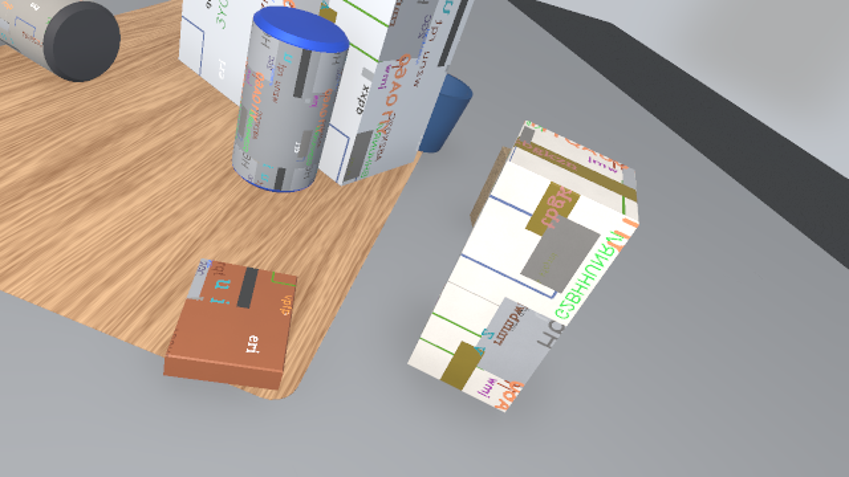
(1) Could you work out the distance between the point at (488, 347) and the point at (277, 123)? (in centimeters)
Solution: 21.2
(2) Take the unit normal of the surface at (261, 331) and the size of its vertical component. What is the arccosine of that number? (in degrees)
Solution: 0
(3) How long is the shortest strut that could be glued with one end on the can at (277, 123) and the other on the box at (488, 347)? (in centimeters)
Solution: 14.1
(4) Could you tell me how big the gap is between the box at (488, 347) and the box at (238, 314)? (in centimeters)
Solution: 7.3
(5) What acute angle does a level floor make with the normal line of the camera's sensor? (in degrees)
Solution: 34
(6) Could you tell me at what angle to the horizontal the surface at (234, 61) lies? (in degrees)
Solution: 90
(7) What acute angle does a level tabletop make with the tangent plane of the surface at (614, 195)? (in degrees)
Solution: 0
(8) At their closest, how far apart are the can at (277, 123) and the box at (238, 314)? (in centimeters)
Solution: 10.2
